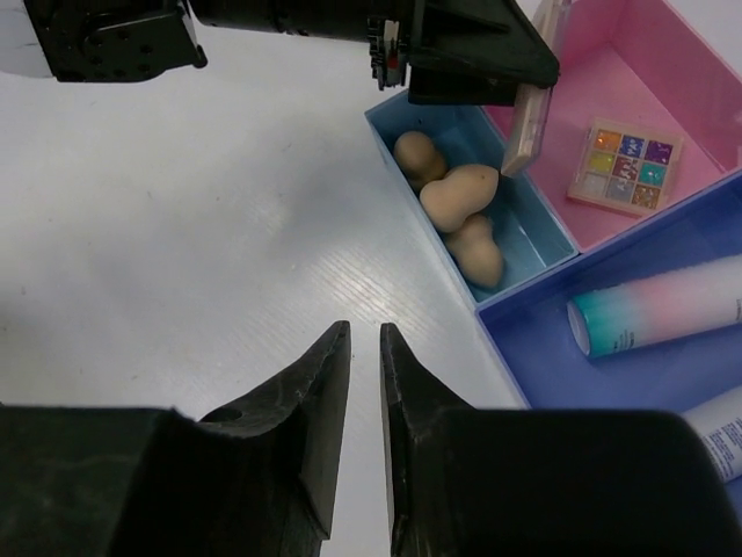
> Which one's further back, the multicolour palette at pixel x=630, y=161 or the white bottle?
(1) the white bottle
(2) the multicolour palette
(2)
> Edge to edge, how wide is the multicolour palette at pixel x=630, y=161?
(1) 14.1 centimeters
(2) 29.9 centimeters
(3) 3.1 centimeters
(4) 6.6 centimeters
(4)
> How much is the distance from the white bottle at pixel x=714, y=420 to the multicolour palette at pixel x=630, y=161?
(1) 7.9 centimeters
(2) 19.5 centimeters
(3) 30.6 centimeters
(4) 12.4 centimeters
(2)
